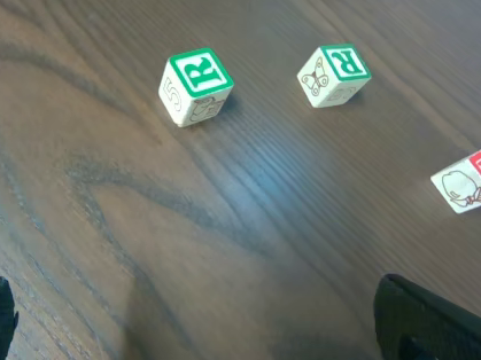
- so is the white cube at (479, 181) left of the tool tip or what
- No
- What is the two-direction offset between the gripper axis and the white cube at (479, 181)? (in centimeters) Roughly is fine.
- 18 cm to the right; 3 cm down.
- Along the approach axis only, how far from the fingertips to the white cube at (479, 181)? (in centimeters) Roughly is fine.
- Approx. 14 cm.
